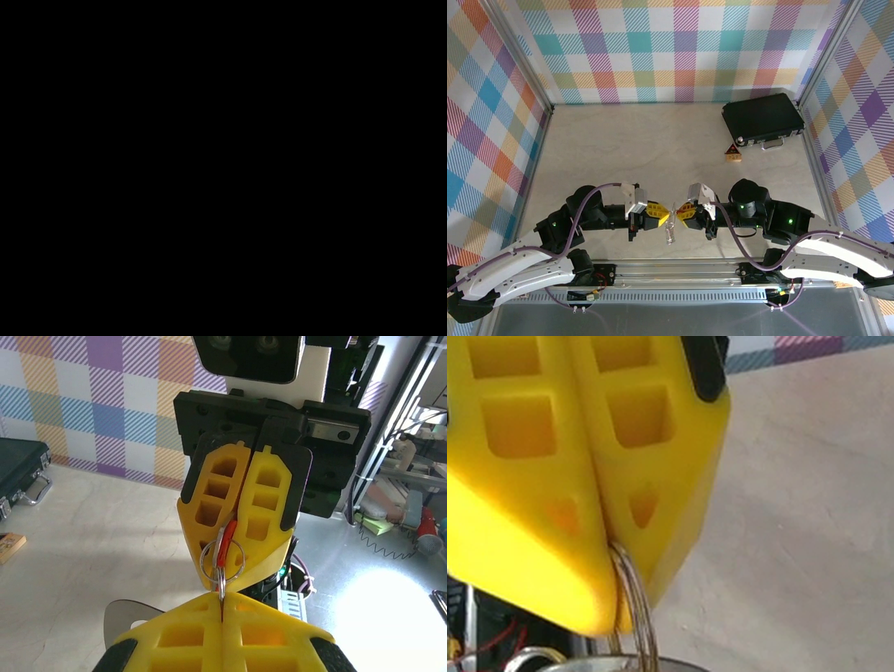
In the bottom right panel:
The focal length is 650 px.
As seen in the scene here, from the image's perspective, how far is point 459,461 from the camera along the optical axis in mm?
91

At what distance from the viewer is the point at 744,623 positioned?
1.559ft

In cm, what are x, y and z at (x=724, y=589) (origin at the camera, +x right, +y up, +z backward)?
(4.2, -6.7, -50.1)

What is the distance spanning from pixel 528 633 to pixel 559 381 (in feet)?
1.306

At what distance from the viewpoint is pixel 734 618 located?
0.479 metres

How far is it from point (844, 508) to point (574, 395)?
0.482m

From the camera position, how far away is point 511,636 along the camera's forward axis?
470mm

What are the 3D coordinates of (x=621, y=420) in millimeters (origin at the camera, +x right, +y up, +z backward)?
(-8, 13, -103)

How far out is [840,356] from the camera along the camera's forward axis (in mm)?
726

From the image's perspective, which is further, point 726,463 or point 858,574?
point 726,463

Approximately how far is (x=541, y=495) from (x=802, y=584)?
0.427m

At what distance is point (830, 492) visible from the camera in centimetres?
56.8

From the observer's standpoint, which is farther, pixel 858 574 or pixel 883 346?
pixel 883 346

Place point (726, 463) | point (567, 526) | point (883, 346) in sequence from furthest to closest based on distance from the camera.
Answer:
1. point (883, 346)
2. point (726, 463)
3. point (567, 526)

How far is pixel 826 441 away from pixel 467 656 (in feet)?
1.232

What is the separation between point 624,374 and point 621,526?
0.025 metres

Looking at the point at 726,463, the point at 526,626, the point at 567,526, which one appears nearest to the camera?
the point at 567,526

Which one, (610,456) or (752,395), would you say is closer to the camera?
(610,456)

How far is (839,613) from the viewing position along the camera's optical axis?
474 millimetres

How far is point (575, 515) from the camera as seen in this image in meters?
0.092

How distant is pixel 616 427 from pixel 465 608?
443 mm

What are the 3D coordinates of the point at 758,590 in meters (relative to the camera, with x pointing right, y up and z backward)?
(0.068, -0.067, -0.496)

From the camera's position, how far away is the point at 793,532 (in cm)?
53.7
